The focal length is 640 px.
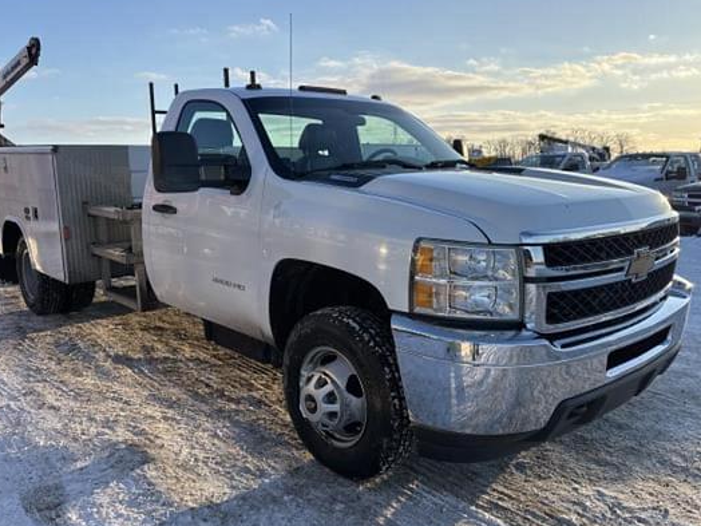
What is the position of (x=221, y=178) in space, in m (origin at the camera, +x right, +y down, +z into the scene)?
(-0.77, -0.50, 3.82)

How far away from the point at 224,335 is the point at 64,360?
175 cm

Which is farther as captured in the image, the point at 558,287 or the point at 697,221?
the point at 697,221

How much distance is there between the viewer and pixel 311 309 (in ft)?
12.6

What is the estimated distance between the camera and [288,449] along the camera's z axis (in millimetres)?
3677

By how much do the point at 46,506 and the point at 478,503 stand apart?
6.92 feet

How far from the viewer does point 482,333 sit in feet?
8.90

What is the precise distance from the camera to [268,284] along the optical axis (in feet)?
12.2

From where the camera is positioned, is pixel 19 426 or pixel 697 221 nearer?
pixel 19 426

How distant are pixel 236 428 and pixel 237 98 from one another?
2103 mm

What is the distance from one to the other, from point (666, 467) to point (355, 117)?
2.90m

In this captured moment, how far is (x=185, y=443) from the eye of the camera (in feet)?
12.3

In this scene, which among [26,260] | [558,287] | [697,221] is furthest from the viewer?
[697,221]

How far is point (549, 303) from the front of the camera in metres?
2.77

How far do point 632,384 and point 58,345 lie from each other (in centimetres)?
475

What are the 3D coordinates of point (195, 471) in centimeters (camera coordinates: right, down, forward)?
(-83, 112, 340)

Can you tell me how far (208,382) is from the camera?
4.73 m

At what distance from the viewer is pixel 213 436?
3.82m

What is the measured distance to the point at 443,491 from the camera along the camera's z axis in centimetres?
325

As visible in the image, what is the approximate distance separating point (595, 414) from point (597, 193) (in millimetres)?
1121

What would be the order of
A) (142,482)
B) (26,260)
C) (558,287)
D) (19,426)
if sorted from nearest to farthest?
(558,287) < (142,482) < (19,426) < (26,260)

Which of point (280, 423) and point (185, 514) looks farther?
point (280, 423)

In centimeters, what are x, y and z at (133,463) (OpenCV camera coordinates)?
(-120, 110, 349)
